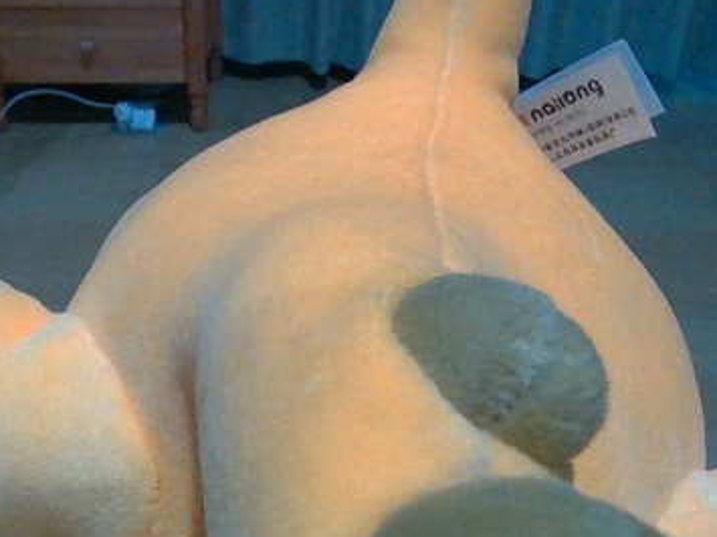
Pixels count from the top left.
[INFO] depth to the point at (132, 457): 11.3 cm
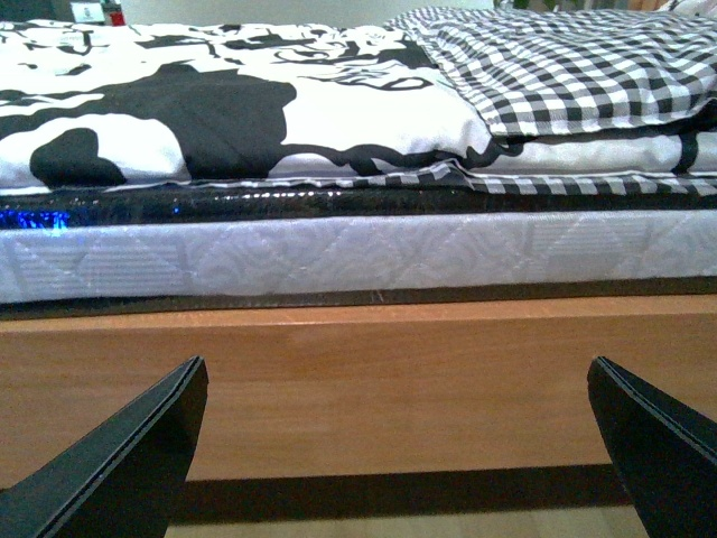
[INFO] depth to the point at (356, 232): 29.4 cm
